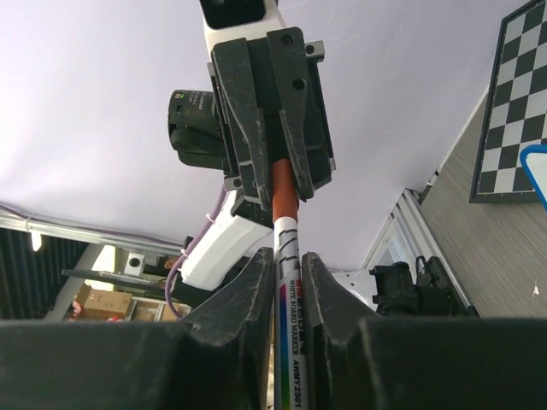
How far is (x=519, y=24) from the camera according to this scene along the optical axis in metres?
0.553

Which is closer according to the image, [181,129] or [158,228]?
[181,129]

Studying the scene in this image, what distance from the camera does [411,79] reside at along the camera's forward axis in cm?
68.0

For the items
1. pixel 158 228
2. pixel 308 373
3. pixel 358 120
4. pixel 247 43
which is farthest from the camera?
pixel 158 228

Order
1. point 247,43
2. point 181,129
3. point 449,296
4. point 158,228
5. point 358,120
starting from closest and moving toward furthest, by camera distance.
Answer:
point 247,43
point 181,129
point 449,296
point 358,120
point 158,228

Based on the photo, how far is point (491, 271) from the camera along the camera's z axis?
536 mm

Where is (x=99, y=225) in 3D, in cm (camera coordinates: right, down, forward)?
(-40.9, 4.8, 89.4)

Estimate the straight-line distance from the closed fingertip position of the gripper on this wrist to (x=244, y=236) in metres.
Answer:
0.284

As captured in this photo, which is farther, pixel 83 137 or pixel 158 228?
pixel 158 228

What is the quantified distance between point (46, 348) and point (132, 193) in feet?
2.820

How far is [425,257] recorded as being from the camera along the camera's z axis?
27.62 inches

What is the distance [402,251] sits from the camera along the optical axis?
79.0 centimetres

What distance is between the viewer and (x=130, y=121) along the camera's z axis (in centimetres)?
74.2

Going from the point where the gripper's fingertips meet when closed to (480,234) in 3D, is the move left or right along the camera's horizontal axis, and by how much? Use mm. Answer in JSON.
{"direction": "right", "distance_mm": 329}

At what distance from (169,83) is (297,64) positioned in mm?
533

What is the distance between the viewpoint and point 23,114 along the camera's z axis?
0.737 metres

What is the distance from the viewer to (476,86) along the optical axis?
0.685 metres

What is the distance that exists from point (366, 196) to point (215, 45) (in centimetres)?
66.8

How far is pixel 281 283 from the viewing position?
0.127 meters

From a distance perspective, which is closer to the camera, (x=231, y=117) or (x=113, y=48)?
(x=231, y=117)

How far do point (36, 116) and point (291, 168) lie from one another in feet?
2.421

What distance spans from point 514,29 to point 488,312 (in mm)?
445

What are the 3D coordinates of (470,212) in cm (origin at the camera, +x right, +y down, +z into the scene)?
(33.7, 1.2, 61.1)

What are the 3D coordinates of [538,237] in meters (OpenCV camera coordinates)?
(0.352, 0.044, 0.465)

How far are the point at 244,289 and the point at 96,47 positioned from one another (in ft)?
2.308

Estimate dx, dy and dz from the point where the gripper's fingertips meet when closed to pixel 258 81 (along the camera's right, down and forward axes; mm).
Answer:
(-15, -100, 92)

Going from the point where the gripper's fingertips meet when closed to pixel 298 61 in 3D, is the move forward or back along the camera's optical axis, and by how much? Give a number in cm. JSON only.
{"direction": "forward", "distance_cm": 7.4}
